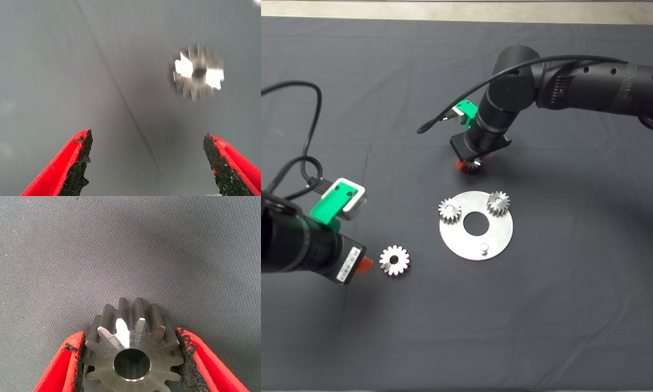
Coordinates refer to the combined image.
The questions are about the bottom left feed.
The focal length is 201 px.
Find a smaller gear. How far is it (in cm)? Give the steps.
Pixel: (132, 361)
Edge pixels: (85, 342), (182, 359)
Apparent size = √((182 − 85)² + (359 − 342)²) = 98 px
Actual size ≈ 3.9 cm
Depth = focal length × actual size / apparent size = 201 × 3.9 / 98 = 8.0 cm
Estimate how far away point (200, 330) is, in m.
0.100
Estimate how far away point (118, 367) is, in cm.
8.3
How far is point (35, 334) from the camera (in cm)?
11.0
